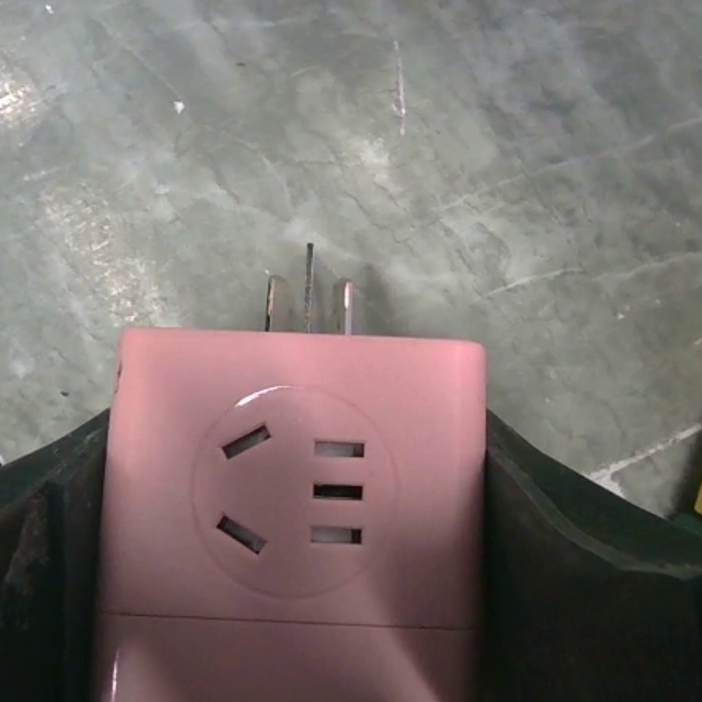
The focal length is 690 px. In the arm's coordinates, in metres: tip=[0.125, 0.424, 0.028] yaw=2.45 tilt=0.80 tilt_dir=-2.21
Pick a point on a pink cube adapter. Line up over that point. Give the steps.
Pink cube adapter: at (291, 555)
Where the gripper would land: (303, 404)
Error right in the image ≈ 0.003 m
Error up in the image ≈ -0.012 m
Image right, in the arm's axes = (cos(yaw), sin(yaw)) = (cos(2.45), sin(2.45)) = (-0.770, 0.638)
Image up, in the arm's axes = (-sin(yaw), cos(yaw)) = (-0.638, -0.770)
Move = error right × image right + error up × image up = 0.003 × (-0.770, 0.638) + (-0.012) × (-0.638, -0.770) = (0.005, 0.011) m
Target = tip + move = (0.125, 0.424) + (0.005, 0.011) = (0.130, 0.435) m
Distance to move = √(0.005² + 0.011²) = 0.012 m
Lined up to begin with (within 0.02 m)? 0.012 < 0.02, so yes
